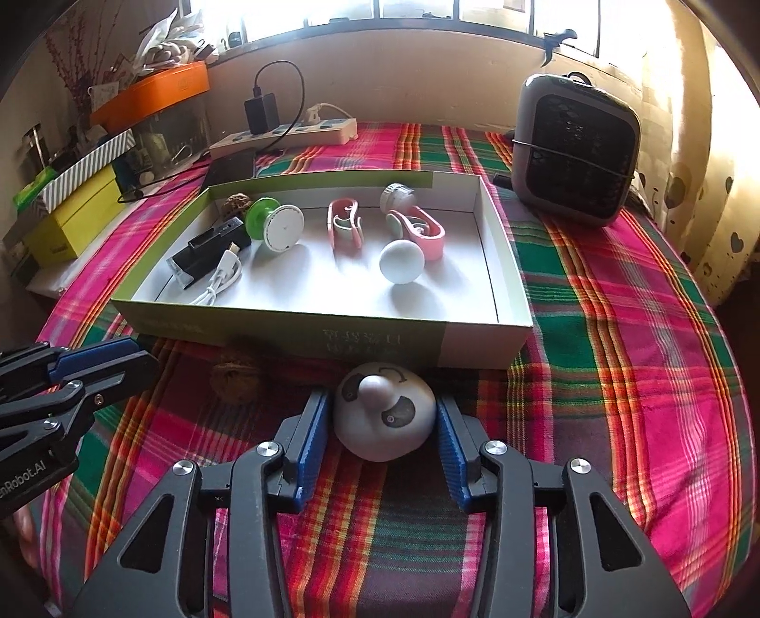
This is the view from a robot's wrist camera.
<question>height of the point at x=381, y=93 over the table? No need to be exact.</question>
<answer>It's 55 mm up.</answer>
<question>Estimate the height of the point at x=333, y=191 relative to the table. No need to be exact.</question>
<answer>It's 18 mm up.</answer>
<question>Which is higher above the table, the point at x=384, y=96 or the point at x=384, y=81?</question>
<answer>The point at x=384, y=81 is higher.</answer>
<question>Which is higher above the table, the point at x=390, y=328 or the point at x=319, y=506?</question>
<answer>It's the point at x=390, y=328.</answer>
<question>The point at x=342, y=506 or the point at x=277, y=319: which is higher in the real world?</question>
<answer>It's the point at x=277, y=319.</answer>
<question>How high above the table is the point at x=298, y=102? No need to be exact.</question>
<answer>Its height is 51 mm.</answer>
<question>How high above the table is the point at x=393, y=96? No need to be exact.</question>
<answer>Its height is 49 mm.</answer>
